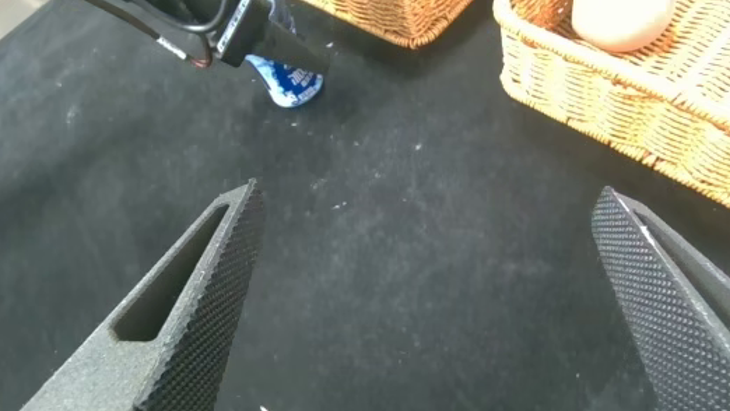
How far back from the lens is the bottle at (x=290, y=81)?
(A) 19 cm
(B) 38 cm
(C) 76 cm
-> B
Tell me: the surface at (x=413, y=59) or the surface at (x=670, y=336), which is nearer the camera?
(A) the surface at (x=670, y=336)
(B) the surface at (x=413, y=59)
-> A
So which is further, the surface at (x=662, y=292) or the surface at (x=249, y=220)?
(A) the surface at (x=662, y=292)
(B) the surface at (x=249, y=220)
-> B
Camera distance of the surface at (x=302, y=315)?
(A) 31 cm
(B) 44 cm
-> A
Depth estimate for the surface at (x=692, y=404), please.
(A) 8 cm
(B) 15 cm
(C) 4 cm
(D) 2 cm
-> A
Less than 20 cm from the camera: is that where the surface at (x=267, y=132) is?
(A) Yes
(B) No
-> B
Compute the norm of the vector from the surface at (x=692, y=404) to the bottle at (x=290, y=81).
(A) 35 cm
(B) 56 cm
(C) 139 cm
(D) 88 cm
-> A
The surface at (x=670, y=336) and the surface at (x=662, y=292): distance? Round it.
-> 1 cm
